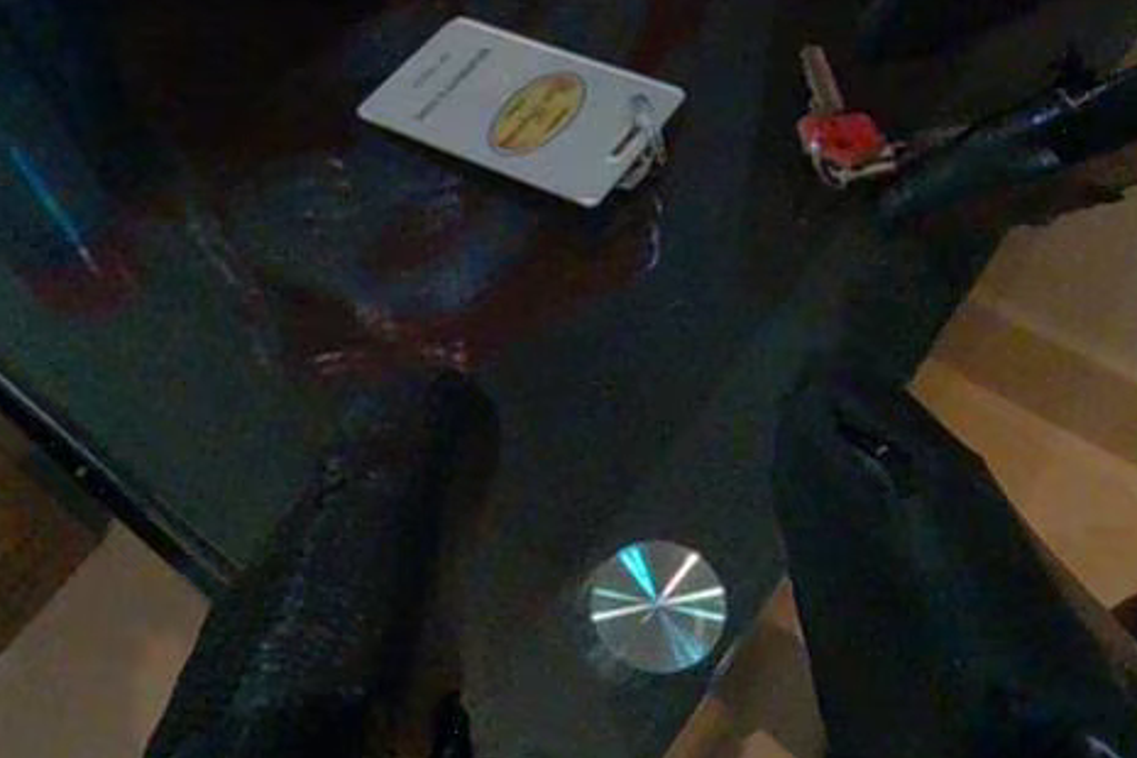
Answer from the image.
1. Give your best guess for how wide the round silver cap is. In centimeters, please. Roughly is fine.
It's about 3 cm across.
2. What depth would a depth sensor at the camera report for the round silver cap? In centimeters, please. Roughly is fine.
The depth is 22 cm.
